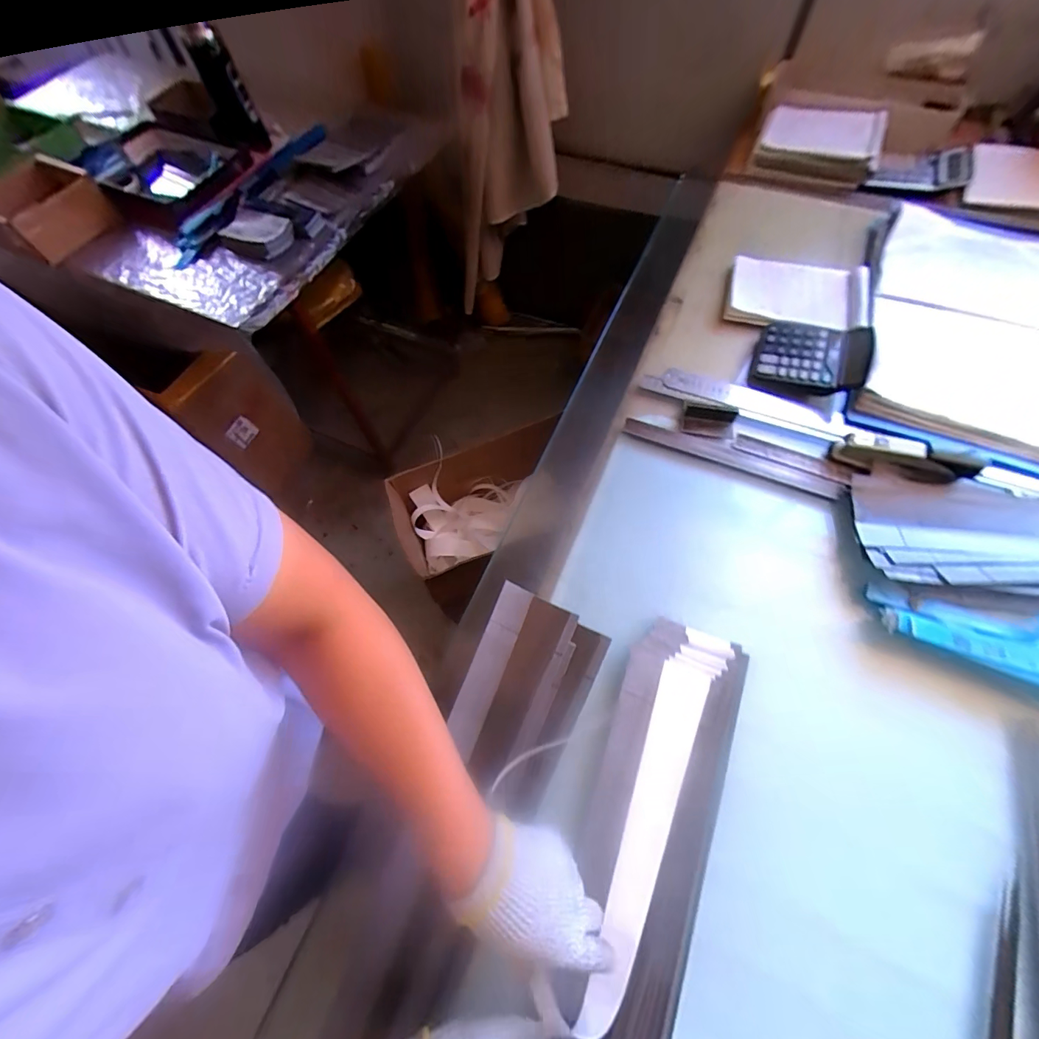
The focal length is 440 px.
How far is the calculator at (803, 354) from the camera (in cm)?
65.6
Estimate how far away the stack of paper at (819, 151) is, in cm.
93.7
